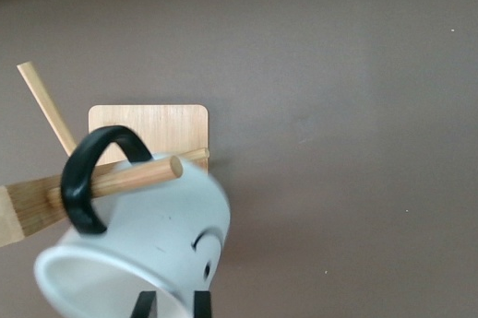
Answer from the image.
gripper translation to the mug at (148,251) (m) = left by 0.014, up by 0.025, forward by 0.013
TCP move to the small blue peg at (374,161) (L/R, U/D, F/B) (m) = Not in the image.
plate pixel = No plate visible.
